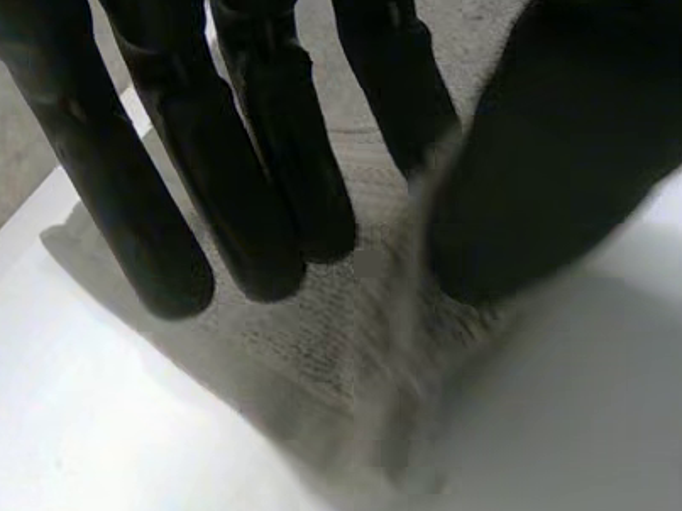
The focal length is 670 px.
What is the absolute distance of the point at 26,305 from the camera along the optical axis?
0.395 m

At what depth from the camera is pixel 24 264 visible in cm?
45.8

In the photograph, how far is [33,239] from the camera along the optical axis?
0.504 meters

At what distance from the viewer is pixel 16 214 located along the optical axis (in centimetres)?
62.4

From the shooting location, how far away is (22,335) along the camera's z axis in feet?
1.186

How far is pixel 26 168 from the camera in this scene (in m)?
0.629

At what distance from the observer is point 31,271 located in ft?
1.418

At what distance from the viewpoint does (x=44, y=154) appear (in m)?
0.633

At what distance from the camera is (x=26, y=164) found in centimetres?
62.9
